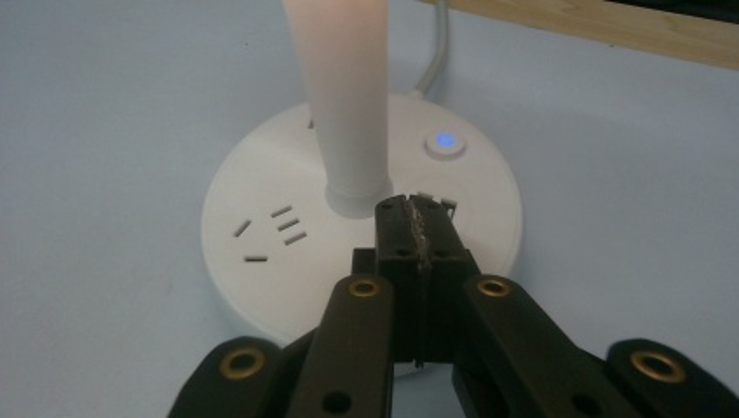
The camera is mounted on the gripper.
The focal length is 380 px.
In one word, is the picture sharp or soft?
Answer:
Soft
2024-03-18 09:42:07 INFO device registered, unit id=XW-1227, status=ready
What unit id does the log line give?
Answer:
XW-1227
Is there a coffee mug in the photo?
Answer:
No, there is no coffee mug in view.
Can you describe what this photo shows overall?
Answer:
A black gripper with brass-coloured rings at its joints reaches over a round white base that has socket slots, a glowing blue button and an upright white column. The base sits on a pale blue-grey surface, with a cable running from its back. A strip of light wood is visible at the top right.
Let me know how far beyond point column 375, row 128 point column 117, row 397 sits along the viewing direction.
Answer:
0.025 metres
